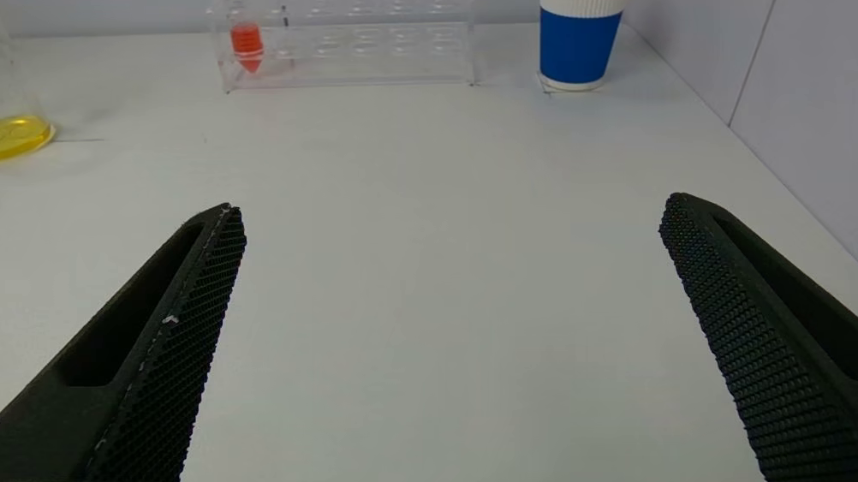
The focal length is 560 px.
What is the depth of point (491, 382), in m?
0.259
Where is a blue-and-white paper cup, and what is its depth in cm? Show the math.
Location: (579, 10)
Edges: (540, 28), (616, 28)
Size in pixels = 616 - 540 = 76 px
Physical size ≈ 6.2 cm
Distance = focal length * physical size / size in pixels = 560 * 6.2 / 76 = 45.7 cm
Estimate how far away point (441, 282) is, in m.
0.312
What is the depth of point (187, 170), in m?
0.412
